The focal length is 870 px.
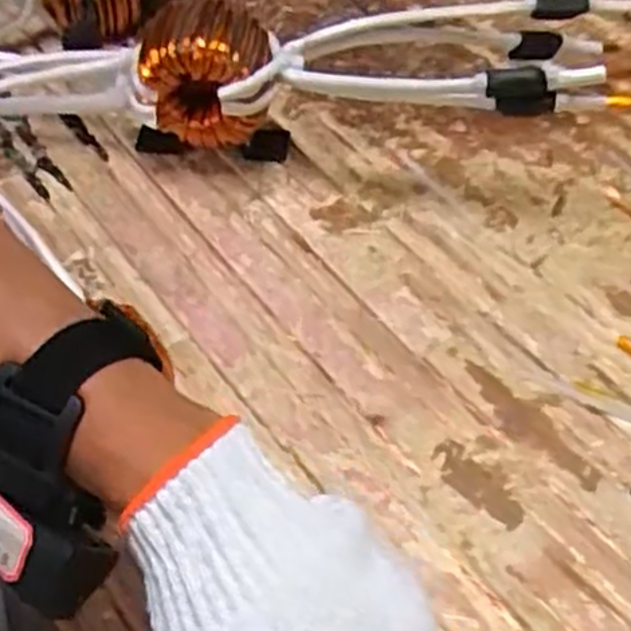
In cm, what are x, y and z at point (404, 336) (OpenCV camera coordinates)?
(5.0, 1.2, 50.4)

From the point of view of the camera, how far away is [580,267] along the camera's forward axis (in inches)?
21.04

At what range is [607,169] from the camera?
0.58 metres

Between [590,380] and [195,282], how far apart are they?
0.760 feet

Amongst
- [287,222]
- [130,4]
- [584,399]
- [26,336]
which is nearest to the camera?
[26,336]

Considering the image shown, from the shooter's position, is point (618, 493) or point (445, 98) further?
point (445, 98)

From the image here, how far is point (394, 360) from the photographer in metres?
0.49

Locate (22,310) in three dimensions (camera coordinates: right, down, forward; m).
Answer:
(-0.101, -0.002, 0.295)

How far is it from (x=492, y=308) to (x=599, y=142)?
158 millimetres

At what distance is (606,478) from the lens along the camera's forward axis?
45.0 centimetres

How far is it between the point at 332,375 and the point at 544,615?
0.538ft

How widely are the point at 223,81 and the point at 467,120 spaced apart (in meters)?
0.18

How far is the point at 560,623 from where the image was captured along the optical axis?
40.5cm

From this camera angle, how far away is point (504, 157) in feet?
1.93

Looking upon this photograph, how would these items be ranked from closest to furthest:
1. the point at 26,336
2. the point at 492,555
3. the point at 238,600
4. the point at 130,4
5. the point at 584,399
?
the point at 238,600 < the point at 26,336 < the point at 492,555 < the point at 584,399 < the point at 130,4

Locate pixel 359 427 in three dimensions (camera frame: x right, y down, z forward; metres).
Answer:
(0.023, 0.060, 0.468)

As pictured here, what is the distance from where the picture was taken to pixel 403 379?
48.7 centimetres

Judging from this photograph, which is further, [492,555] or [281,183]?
[281,183]

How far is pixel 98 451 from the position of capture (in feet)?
0.91

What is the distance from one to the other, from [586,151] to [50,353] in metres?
0.42

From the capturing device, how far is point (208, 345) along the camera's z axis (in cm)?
50.2

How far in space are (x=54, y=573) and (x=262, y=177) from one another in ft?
1.10

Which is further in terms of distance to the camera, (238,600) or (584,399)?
(584,399)
